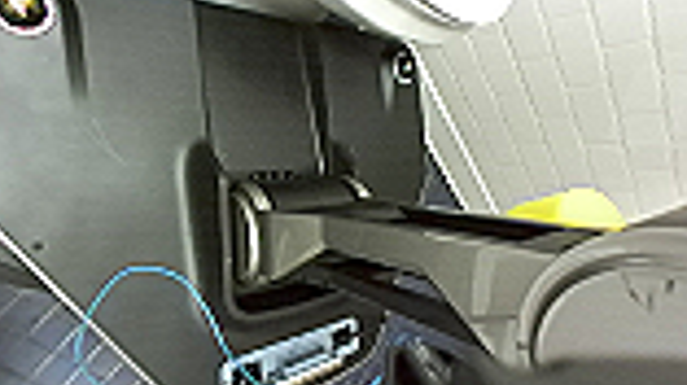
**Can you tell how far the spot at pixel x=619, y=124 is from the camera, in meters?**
0.823 m

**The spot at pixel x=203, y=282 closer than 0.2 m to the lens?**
no

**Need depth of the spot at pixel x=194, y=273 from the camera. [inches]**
17.9 in

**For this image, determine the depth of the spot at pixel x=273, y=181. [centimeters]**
48.2 cm

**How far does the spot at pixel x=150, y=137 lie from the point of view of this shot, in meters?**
0.443 m

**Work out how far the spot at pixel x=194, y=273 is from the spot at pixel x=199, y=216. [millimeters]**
67 mm

